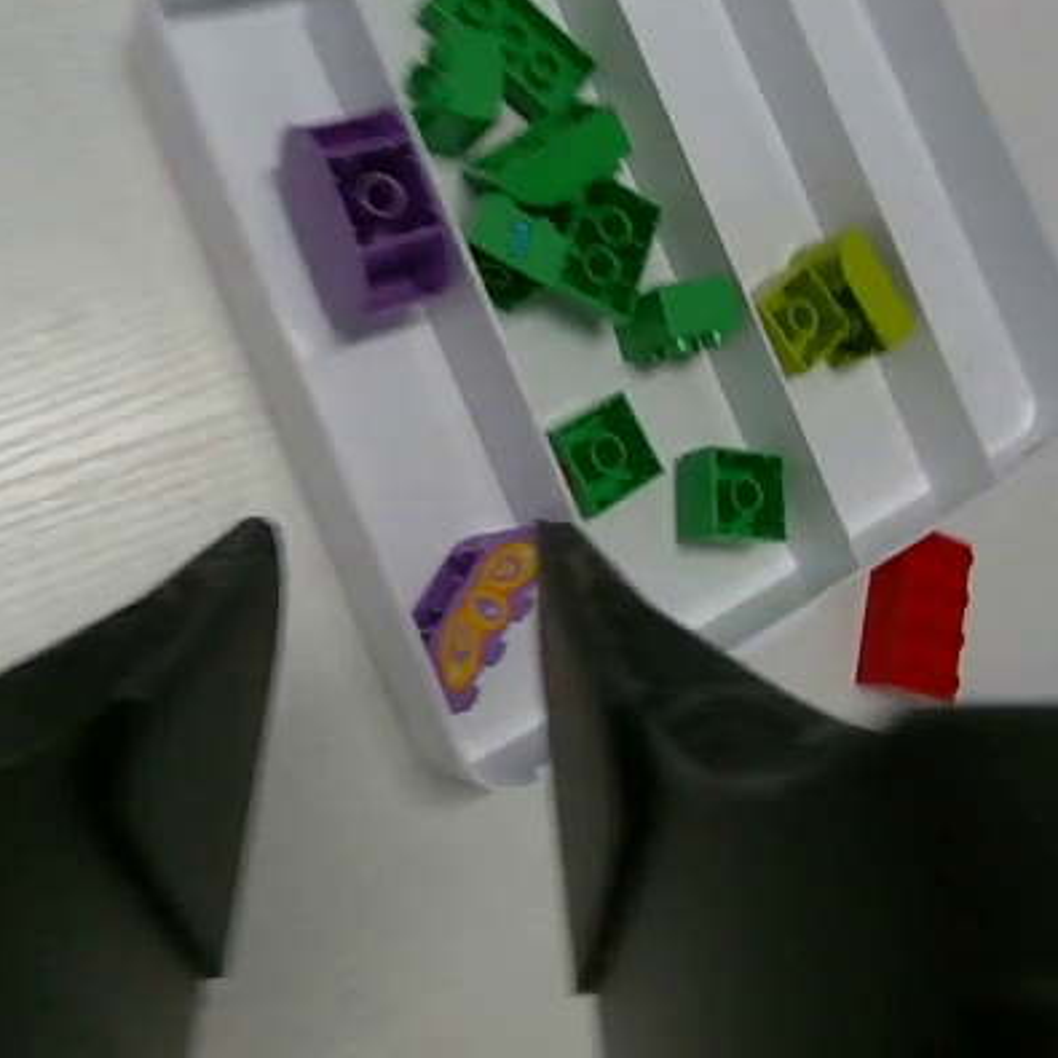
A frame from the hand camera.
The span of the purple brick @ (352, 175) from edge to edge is 4.5 cm.
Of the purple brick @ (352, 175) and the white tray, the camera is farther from the white tray.
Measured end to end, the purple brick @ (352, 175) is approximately 6.4 cm.
